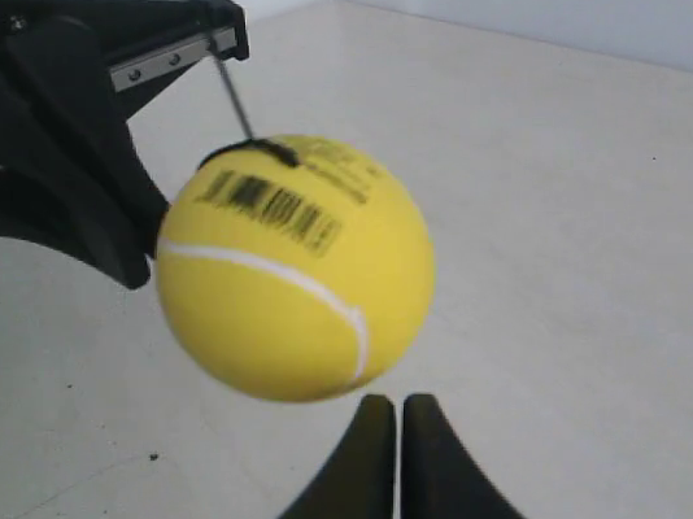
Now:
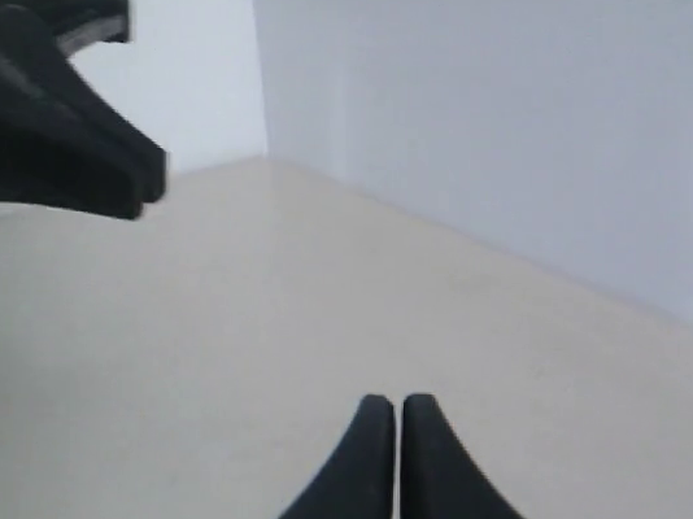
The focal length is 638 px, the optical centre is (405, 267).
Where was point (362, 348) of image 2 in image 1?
[451, 155]
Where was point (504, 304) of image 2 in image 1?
[605, 101]
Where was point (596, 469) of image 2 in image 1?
out of view
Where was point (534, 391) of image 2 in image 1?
[643, 178]
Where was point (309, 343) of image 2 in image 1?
[395, 154]
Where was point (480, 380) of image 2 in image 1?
[582, 173]
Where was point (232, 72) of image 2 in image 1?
out of view
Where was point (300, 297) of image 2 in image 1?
[382, 116]
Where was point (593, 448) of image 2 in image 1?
out of view
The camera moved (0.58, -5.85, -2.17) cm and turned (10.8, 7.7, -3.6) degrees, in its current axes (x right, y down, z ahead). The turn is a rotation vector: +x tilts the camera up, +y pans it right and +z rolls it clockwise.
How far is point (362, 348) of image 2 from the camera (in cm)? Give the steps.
Same point in image 1: (451, 155)
Lens distortion: small
Corrected for the turn = (451, 155) rotated by (-10.8, -7.7, 3.6) degrees = (368, 277)
Parallax in y = 277 - 348 = -71 px
Pixels from centre = 277 - 267 = 10 px
Depth = (focal length * move down - pixels from centre * move ahead) / parallax = (638 * (-5.85) - 10 * (-2.17)) / (-71) = (-3732.3 - (-21.7)) / (-71) = -3710.6 / (-71) = 52.3 cm
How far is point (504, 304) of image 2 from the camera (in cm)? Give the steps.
Same point in image 1: (605, 101)
Lens distortion: small
Corrected for the turn = (605, 101) rotated by (-10.8, -7.7, 3.6) degrees = (515, 238)
Parallax in y = 238 - 304 = -66 px
Pixels from centre = 238 - 267 = -29 px
Depth = (focal length * move down - pixels from centre * move ahead) / parallax = (638 * (-5.85) - (-29) * (-2.17)) / (-66) = (-3732.3 - 62.93) / (-66) = -3795.23 / (-66) = 57.5 cm
